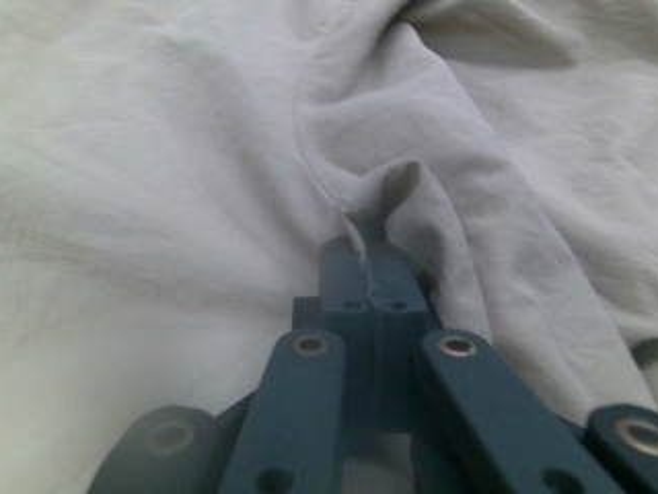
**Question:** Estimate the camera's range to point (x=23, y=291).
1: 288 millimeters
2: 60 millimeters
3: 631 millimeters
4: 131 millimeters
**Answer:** 4

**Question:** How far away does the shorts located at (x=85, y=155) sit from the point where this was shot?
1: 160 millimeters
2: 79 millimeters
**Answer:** 1

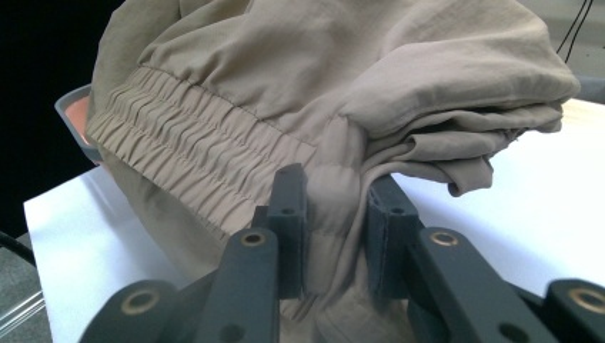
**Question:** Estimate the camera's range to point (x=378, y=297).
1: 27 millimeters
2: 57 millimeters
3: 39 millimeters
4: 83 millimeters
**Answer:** 4

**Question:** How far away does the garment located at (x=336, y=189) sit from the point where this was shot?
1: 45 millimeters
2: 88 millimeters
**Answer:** 2

